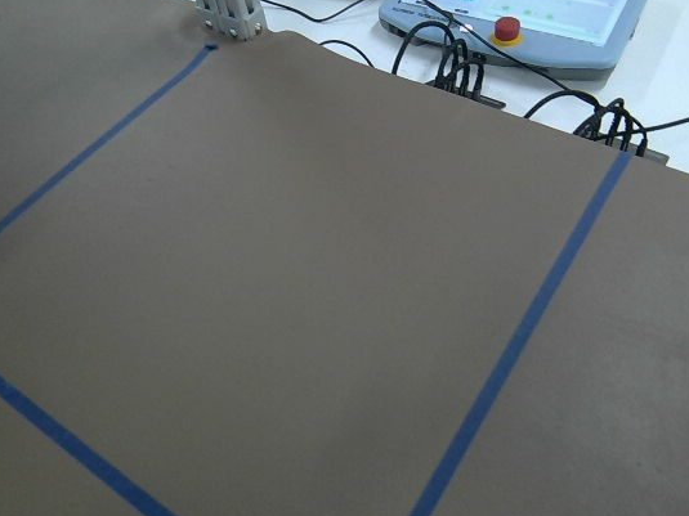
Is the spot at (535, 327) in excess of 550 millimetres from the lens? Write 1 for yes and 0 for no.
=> 0
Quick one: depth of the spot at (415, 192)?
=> roughly 467 millimetres
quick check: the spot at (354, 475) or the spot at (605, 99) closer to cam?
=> the spot at (354, 475)
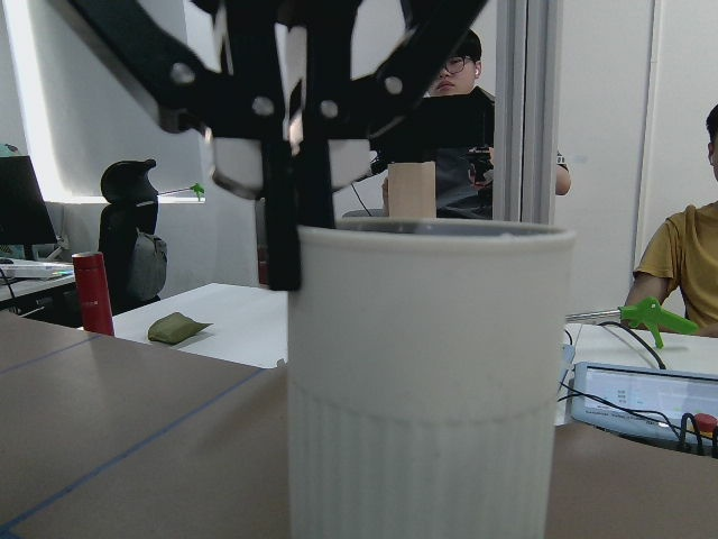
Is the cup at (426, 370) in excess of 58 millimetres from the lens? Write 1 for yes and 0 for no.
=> 1
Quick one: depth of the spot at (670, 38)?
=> roughly 2047 millimetres
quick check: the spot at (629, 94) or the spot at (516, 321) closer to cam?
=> the spot at (516, 321)
